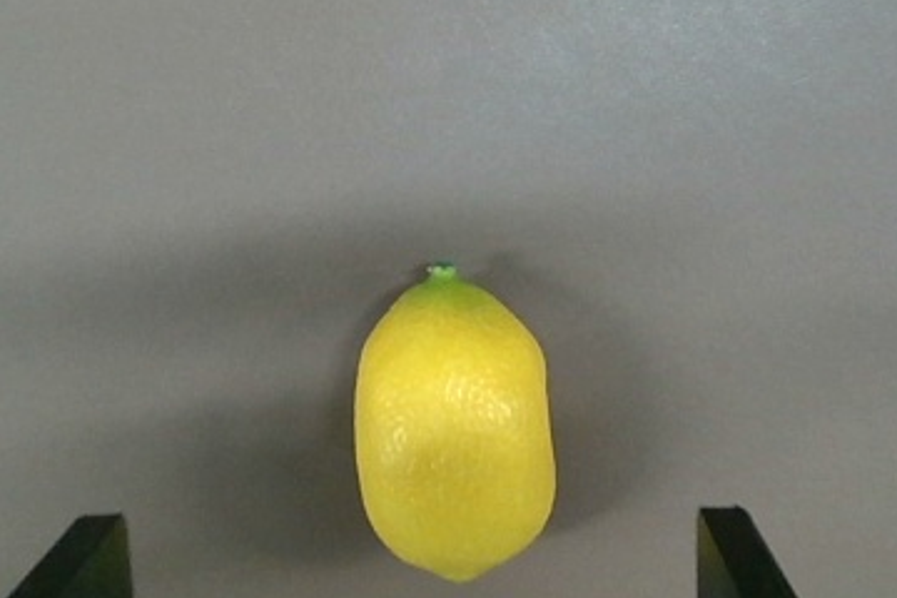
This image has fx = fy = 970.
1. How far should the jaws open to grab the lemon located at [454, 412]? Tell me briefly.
Something like 0.056 m.
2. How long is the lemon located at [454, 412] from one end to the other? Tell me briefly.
Around 0.093 m, longest side.
